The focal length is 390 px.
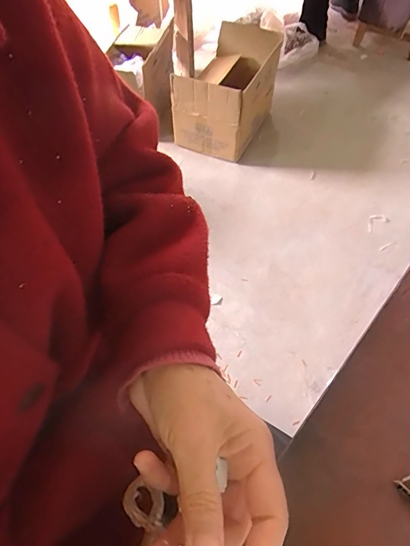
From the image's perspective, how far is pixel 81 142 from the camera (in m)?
0.236

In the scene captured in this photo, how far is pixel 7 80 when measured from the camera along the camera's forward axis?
0.200 m

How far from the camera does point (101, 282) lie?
27.1cm

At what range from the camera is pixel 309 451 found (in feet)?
1.025

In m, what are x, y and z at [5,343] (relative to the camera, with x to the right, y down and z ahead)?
(-0.102, 0.036, 0.200)

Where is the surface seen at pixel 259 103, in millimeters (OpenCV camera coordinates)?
(209, -655, 1505)

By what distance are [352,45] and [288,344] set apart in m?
1.696

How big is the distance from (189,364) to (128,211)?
132 mm

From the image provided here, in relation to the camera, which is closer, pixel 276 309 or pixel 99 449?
pixel 99 449

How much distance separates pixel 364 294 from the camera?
121.5 centimetres

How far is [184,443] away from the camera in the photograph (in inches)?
8.23

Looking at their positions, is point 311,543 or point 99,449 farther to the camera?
point 99,449

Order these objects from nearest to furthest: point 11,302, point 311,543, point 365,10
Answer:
point 11,302
point 311,543
point 365,10

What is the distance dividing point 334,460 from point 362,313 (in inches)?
37.30

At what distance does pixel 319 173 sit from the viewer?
4.983 ft

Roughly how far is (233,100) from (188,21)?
0.596 meters

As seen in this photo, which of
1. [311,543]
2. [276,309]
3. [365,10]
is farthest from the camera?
[365,10]

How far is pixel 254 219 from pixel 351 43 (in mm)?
1305

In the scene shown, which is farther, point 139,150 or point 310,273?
point 310,273

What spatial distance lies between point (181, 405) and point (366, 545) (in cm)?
18.9

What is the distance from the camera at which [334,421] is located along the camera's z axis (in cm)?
32.2

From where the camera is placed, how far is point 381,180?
4.895 ft

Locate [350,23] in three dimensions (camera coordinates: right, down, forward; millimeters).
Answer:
(737, -1269, 1984)
